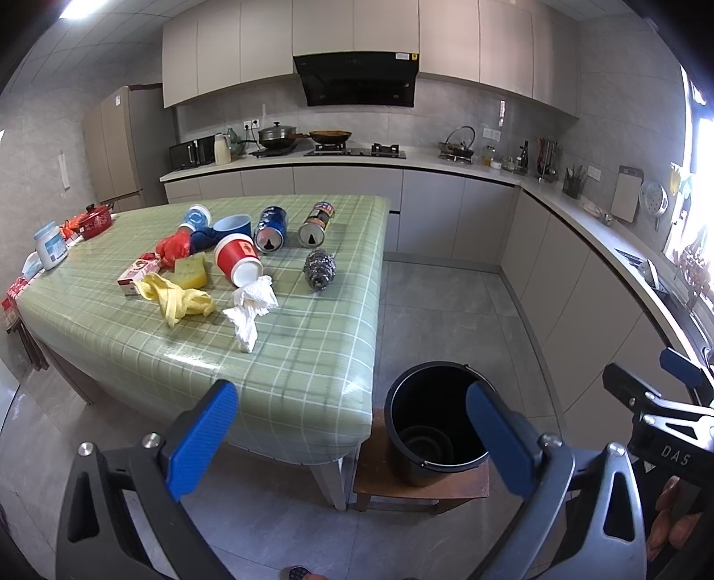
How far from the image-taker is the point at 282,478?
88.3cm

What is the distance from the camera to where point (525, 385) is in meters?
1.17

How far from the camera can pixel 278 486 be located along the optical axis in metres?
0.85

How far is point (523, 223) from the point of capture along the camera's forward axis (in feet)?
4.88

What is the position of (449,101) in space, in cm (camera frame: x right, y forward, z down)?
(78.0, 160.5, -158.9)

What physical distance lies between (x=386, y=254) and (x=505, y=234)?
92.5 cm

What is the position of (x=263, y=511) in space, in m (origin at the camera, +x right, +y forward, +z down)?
(-0.325, 0.768, 0.778)

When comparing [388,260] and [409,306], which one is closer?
[409,306]

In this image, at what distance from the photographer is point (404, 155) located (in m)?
1.68

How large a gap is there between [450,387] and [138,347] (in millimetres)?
587

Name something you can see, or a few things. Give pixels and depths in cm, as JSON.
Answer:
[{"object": "yellow glove", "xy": [179, 299], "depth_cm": 32.6}, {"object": "table", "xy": [295, 384], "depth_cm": 27.1}, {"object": "tipped red paper cup", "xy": [237, 261], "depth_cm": 37.7}, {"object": "crumpled white tissue", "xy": [250, 308], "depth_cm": 32.4}, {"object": "steel scourer", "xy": [319, 270], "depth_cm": 37.7}]

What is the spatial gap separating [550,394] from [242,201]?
5.323 feet

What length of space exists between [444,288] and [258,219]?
147.8cm

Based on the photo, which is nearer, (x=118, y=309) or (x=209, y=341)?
(x=209, y=341)

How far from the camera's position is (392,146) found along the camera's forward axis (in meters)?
1.75

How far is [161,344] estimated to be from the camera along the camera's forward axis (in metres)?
0.30

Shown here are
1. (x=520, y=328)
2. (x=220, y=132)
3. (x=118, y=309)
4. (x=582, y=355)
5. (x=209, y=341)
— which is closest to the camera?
(x=209, y=341)

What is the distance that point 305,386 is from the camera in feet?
0.88
